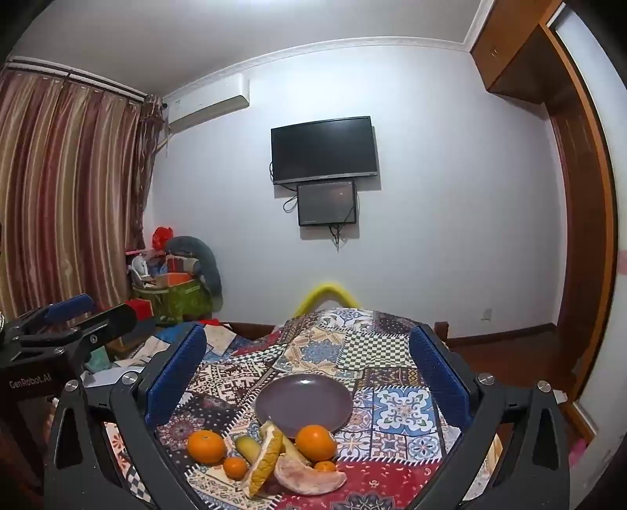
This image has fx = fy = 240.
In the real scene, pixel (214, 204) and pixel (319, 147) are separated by 95.4cm, point to point.
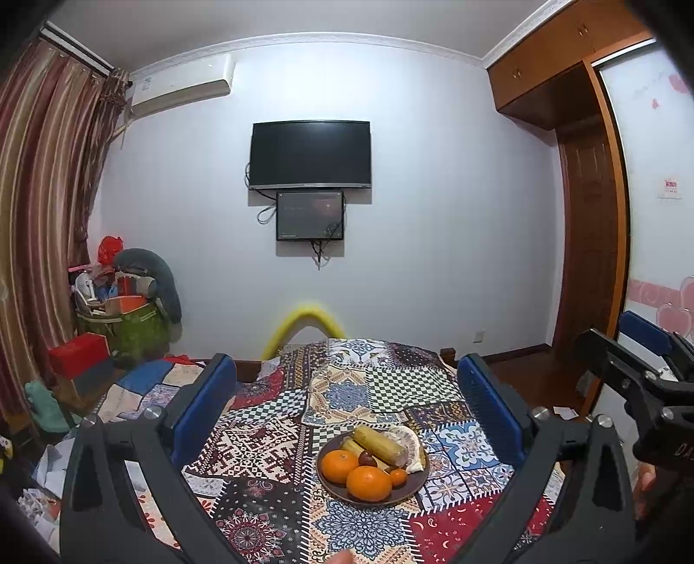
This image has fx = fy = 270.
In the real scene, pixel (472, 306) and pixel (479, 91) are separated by 170.2cm, point to point.
